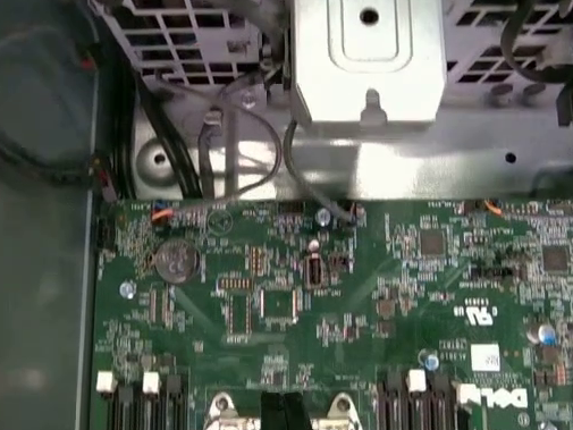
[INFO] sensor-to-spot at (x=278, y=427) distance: 4.7in
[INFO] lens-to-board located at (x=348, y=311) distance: 8.4in
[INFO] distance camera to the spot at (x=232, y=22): 7.1in
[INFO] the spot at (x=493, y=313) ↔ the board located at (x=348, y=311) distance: 2.7in
